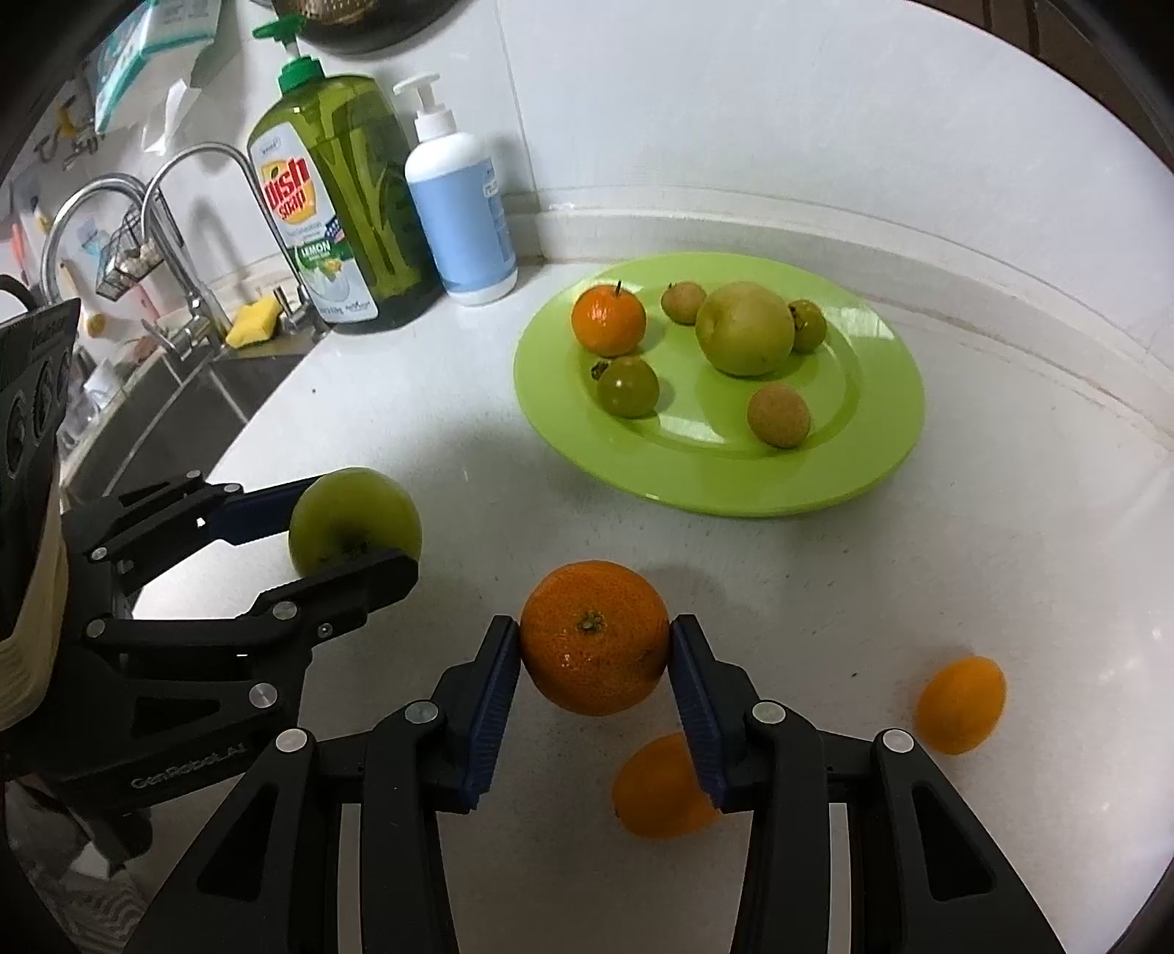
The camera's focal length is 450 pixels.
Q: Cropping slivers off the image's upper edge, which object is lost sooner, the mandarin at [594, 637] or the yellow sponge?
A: The yellow sponge
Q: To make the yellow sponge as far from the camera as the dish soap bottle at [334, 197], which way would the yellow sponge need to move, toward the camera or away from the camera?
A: Toward the camera
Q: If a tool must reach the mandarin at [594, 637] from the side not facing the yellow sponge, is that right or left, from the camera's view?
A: Right
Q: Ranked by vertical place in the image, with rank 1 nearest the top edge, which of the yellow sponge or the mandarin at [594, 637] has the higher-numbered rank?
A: The mandarin
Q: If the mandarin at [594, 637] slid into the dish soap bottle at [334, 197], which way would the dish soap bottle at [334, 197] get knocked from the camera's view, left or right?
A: Left
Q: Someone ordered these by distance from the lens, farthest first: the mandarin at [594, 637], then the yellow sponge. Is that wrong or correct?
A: Wrong
